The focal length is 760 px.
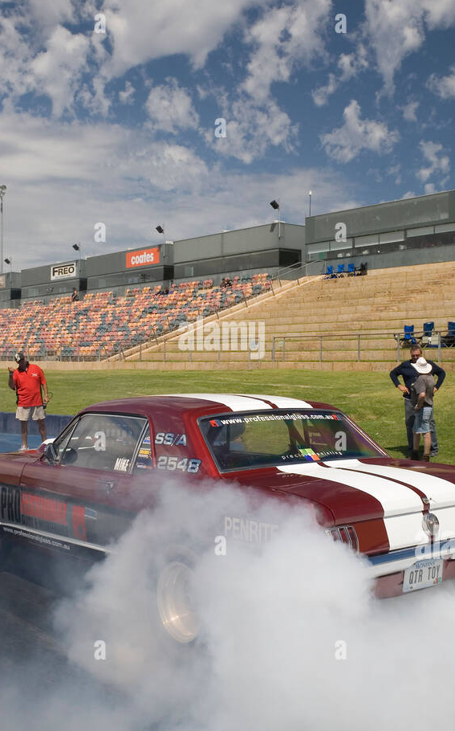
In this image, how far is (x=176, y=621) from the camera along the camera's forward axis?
409 centimetres

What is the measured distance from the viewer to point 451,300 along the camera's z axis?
28725mm

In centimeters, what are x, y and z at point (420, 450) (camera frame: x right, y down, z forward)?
(294, 129, 1169)

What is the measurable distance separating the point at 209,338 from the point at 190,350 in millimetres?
3380

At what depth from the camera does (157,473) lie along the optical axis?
4.46m

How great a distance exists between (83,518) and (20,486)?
3.14ft

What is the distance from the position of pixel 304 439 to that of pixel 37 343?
4781 cm

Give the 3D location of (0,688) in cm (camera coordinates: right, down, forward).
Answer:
(-114, 163, 382)

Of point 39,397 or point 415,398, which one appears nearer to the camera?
point 415,398

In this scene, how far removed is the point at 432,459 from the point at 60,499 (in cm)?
869

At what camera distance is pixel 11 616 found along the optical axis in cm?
490

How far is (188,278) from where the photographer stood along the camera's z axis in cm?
5678

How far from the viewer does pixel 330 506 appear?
3687mm

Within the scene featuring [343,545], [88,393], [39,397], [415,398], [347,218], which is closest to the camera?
[343,545]

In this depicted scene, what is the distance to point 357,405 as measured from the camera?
16.9 metres

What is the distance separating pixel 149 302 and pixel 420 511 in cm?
4980

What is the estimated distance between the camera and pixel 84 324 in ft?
172

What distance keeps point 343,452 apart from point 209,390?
16482 mm

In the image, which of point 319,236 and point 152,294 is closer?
point 319,236

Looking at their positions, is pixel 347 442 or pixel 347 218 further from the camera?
pixel 347 218

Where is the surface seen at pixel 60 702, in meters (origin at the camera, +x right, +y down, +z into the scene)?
(-0.80, 1.61, 3.64)

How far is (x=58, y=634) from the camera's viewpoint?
456cm

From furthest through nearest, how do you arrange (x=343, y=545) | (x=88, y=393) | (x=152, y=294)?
(x=152, y=294)
(x=88, y=393)
(x=343, y=545)
